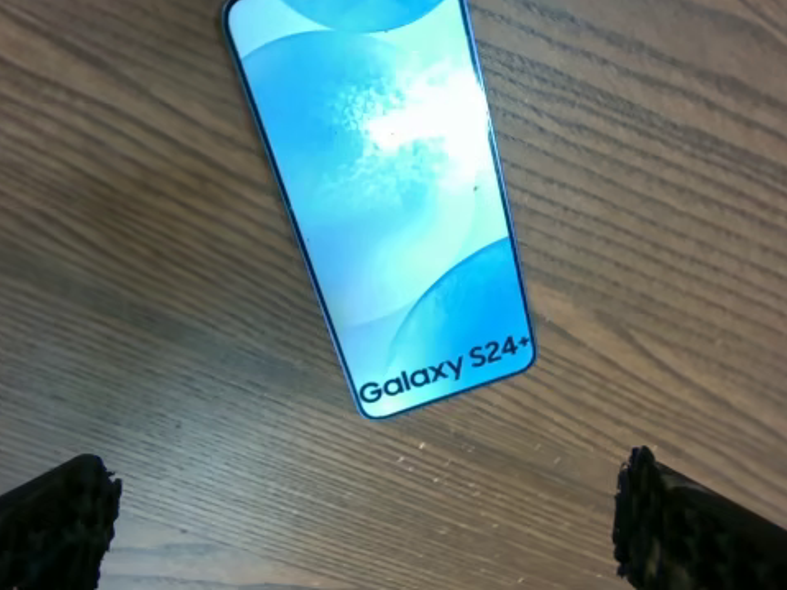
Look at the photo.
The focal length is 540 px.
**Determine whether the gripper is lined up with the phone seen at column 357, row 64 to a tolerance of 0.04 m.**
no

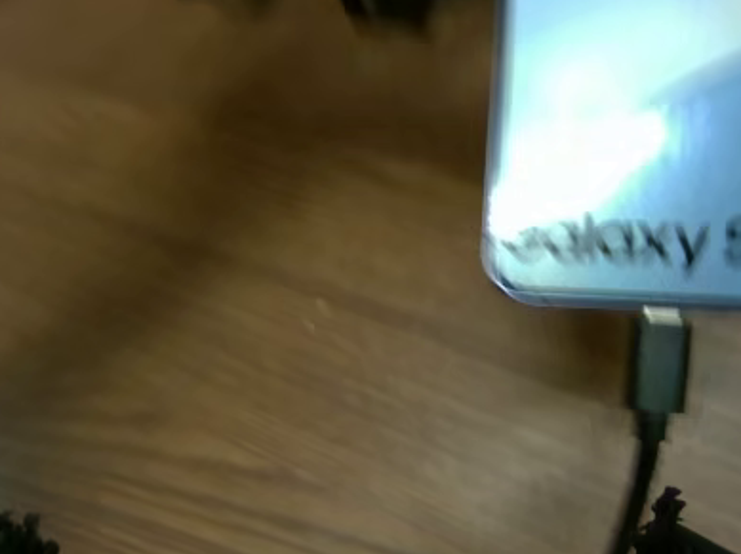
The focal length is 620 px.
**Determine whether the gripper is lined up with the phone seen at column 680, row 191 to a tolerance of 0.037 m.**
no

